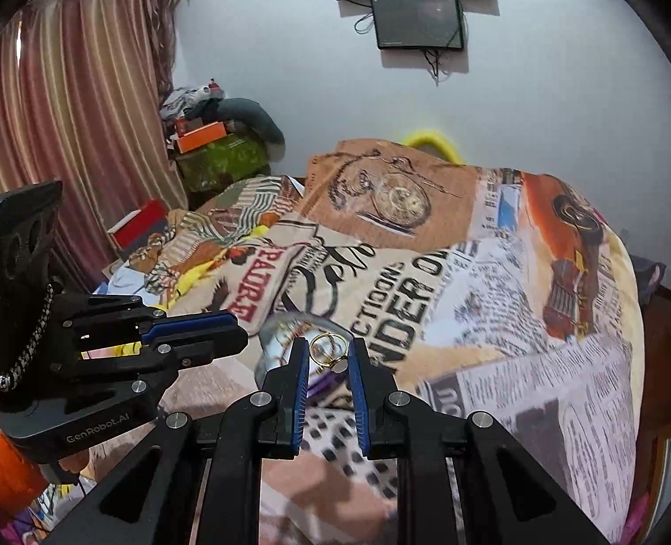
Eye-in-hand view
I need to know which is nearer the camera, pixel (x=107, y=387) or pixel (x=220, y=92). Pixel (x=107, y=387).
